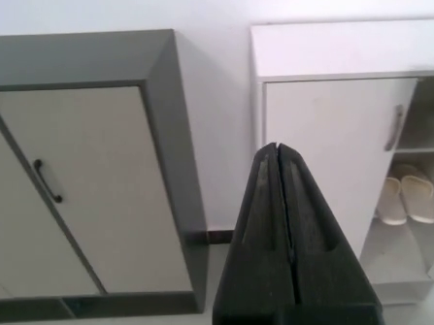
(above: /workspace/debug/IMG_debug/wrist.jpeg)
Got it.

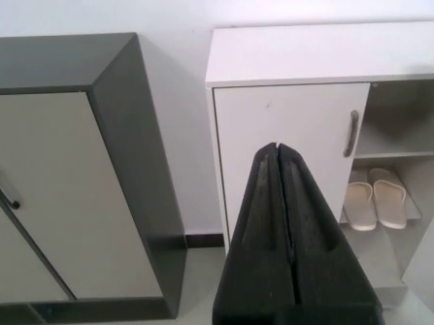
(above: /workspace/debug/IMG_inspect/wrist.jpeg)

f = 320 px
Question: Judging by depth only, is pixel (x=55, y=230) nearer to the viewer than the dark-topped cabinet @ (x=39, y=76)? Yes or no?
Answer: no

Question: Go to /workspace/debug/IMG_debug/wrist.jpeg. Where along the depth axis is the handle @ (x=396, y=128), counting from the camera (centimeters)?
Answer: It's roughly 57.9 cm from the lens.

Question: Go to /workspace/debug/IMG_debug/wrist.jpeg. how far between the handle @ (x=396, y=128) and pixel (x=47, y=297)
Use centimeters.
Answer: It comes to 106.1 cm.

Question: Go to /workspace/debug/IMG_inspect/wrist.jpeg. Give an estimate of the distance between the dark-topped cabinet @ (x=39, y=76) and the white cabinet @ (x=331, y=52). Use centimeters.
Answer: Somewhere around 52.6 cm.

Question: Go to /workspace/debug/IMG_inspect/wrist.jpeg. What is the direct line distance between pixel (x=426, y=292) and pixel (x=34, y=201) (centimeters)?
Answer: It comes to 100.0 cm.

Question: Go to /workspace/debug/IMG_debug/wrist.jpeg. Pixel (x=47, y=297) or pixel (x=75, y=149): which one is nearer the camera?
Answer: Pixel (x=75, y=149) is closer.

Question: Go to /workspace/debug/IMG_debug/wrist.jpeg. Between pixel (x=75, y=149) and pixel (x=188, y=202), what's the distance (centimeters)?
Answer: I'd say 33.8 cm.

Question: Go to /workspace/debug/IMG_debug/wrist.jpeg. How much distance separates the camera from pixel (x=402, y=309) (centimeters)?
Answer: Estimated at 100.9 cm.

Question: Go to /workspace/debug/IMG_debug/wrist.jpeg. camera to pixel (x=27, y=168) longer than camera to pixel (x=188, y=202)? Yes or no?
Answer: no

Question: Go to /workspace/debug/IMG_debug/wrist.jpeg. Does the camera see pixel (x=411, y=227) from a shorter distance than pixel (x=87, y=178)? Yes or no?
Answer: no

